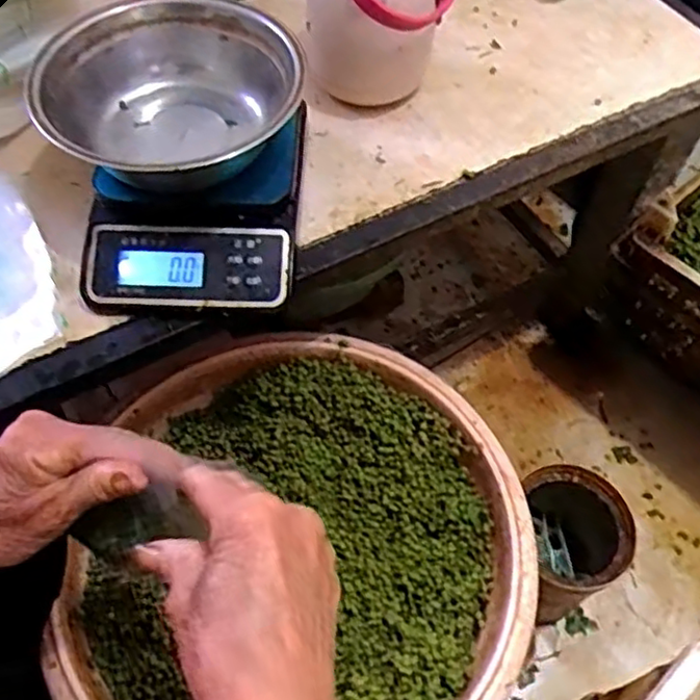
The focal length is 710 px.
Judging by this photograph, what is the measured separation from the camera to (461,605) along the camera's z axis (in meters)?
0.570

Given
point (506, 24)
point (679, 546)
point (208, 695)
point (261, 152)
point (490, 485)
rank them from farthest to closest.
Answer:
point (679, 546)
point (506, 24)
point (490, 485)
point (261, 152)
point (208, 695)

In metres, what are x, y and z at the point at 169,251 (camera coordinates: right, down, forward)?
(-0.130, -0.071, 0.514)

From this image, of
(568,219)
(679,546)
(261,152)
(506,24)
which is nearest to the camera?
(261,152)

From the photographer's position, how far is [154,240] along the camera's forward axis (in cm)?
51.7

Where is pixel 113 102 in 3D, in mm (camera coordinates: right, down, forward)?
(-179, -187, 539)

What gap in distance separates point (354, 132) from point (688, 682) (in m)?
0.503

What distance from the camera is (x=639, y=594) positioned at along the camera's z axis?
0.859 m

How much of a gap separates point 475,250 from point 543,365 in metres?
0.220

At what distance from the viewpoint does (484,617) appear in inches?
22.43

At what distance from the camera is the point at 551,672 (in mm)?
809

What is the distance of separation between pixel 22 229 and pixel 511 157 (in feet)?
1.320

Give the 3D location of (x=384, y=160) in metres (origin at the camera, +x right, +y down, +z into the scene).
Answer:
(0.029, -0.160, 0.602)

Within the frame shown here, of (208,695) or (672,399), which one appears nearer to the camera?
(208,695)

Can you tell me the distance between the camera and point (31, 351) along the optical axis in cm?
49.1

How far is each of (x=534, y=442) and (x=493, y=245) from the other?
13.24 inches

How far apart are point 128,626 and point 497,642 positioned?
0.927 feet

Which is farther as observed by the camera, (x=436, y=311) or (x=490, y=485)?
(x=436, y=311)

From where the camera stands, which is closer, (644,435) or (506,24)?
(506,24)

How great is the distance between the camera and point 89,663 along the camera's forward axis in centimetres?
53.3

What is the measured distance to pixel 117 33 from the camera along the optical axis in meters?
0.546

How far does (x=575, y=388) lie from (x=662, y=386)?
0.114 meters

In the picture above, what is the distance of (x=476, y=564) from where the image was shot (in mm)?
589
